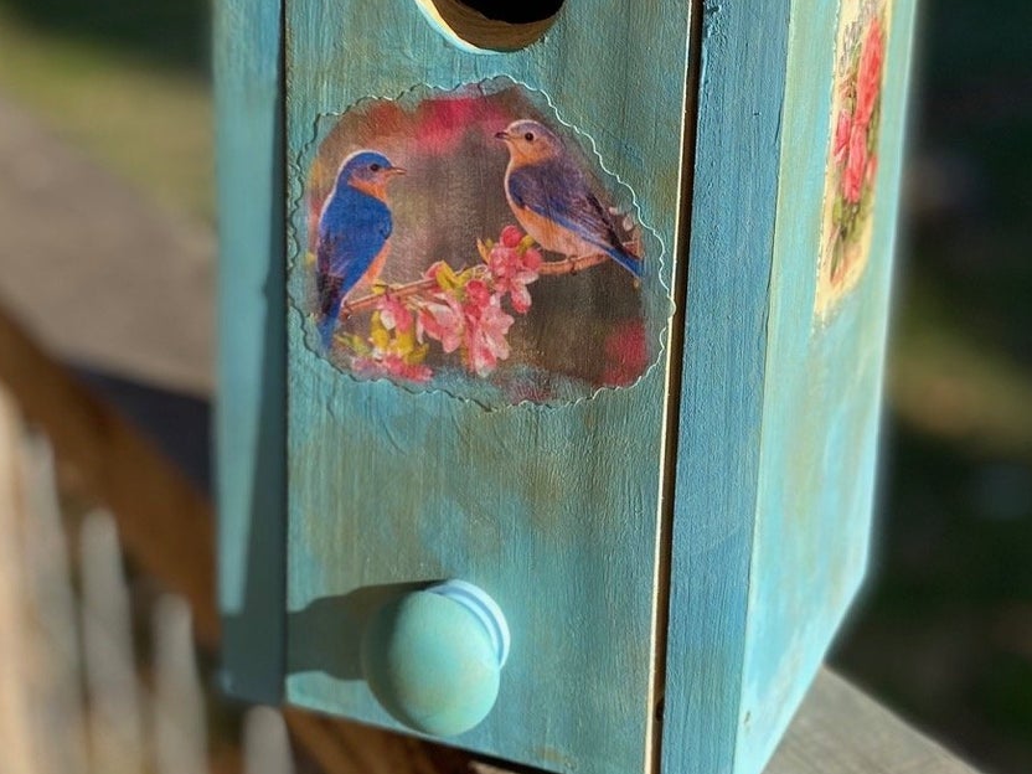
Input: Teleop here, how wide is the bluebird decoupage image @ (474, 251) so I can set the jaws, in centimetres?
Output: 7.9
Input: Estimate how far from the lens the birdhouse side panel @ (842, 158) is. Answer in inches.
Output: 21.0
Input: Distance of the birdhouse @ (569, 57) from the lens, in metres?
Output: 0.502
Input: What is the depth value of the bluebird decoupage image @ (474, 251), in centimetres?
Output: 52.0
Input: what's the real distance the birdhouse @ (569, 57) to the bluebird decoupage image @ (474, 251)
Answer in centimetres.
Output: 4.8
